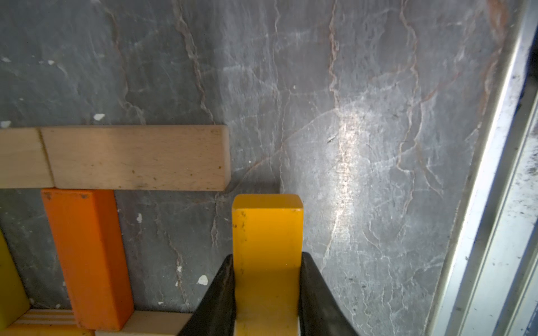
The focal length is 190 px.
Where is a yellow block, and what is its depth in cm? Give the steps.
Location: (266, 216)
Endpoints: (233, 265), (300, 265)
Apparent size = 300 - 233 = 67 px
True size: about 2.8 cm
Distance from the camera = focal length * true size / apparent size = 190 * 2.8 / 67 = 7.9 cm
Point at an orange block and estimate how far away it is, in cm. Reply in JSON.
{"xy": [81, 211], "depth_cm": 10.1}
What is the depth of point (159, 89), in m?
0.098
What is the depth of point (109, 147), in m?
0.092
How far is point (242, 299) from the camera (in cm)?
8.1
